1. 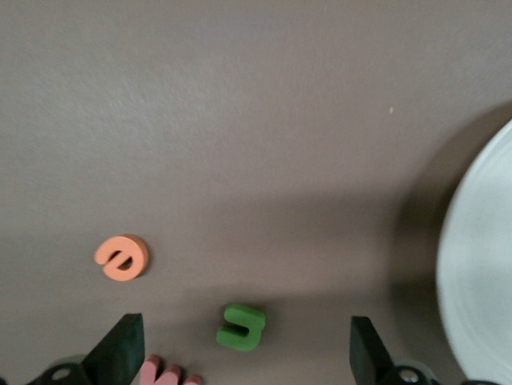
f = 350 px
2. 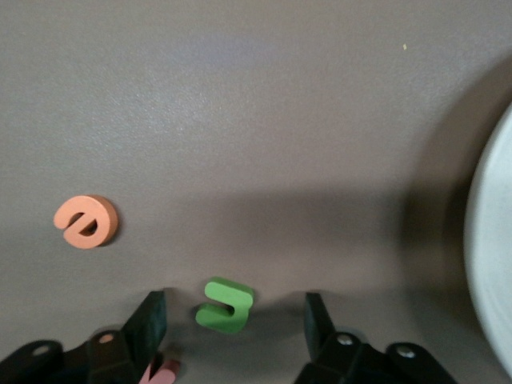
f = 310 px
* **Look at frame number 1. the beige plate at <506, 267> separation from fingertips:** 14.7 cm
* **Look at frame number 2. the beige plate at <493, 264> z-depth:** 13.5 cm
